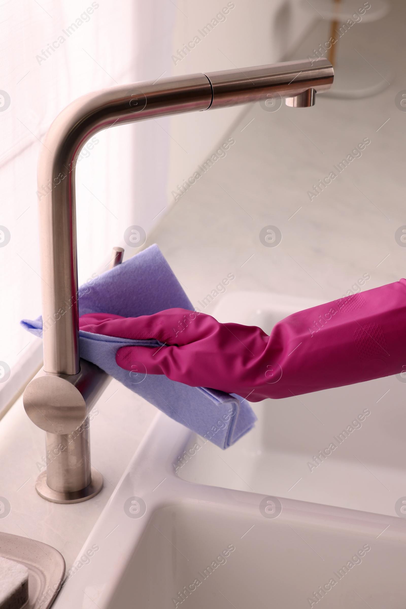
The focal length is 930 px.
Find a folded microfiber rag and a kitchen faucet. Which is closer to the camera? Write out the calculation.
Folded microfiber rag: pixel (159, 391), depth ≈ 73.1 cm
Kitchen faucet: pixel (60, 265), depth ≈ 63.8 cm
Compare the depths: 63.8 < 73.1
Answer: kitchen faucet
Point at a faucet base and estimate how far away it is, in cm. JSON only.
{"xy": [71, 494], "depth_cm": 73.3}
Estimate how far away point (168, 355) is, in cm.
69.1
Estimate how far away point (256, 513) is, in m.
0.713
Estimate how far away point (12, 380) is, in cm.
92.3
